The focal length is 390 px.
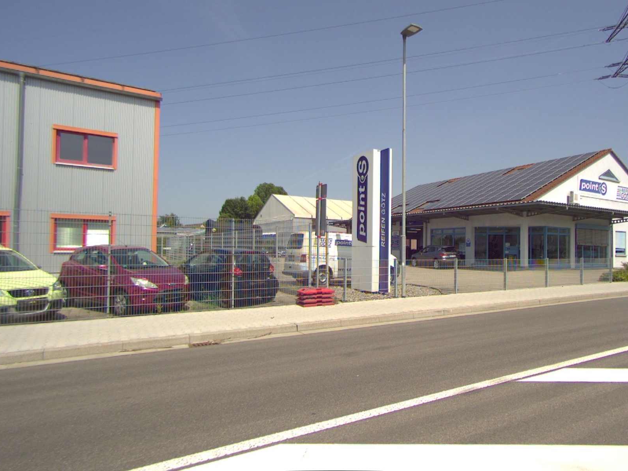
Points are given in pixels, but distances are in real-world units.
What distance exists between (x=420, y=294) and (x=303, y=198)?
62.2 metres

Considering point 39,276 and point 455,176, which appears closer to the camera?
point 39,276

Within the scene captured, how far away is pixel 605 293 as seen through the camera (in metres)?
12.6

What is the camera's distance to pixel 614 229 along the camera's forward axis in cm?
2883

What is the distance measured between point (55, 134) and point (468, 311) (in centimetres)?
1540

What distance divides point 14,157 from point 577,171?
31655mm

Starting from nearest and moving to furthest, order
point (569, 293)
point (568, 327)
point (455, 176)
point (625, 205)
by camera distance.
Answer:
point (568, 327), point (569, 293), point (625, 205), point (455, 176)

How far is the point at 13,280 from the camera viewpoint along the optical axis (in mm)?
7714

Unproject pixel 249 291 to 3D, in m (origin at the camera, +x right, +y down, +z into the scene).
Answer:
(-1.56, 1.30, 9.49)

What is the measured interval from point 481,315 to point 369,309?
8.38 feet

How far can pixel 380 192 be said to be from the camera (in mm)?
12281

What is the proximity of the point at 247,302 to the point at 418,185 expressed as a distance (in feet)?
117

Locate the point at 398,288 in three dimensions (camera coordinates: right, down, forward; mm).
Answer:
(2735, 1655, 12325)

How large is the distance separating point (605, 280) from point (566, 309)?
9.28m

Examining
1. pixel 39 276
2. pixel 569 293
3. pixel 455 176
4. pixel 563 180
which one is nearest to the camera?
pixel 39 276

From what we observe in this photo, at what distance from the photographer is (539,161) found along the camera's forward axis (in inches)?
1233

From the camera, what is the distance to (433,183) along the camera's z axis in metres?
41.2

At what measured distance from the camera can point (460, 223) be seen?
91.1 feet

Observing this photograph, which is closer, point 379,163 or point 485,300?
point 485,300

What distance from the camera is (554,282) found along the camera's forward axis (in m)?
14.7

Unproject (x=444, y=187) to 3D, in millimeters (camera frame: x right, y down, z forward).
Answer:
(12641, -4520, 36735)

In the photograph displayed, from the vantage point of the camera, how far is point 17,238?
14169 millimetres

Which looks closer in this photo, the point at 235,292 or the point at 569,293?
the point at 235,292
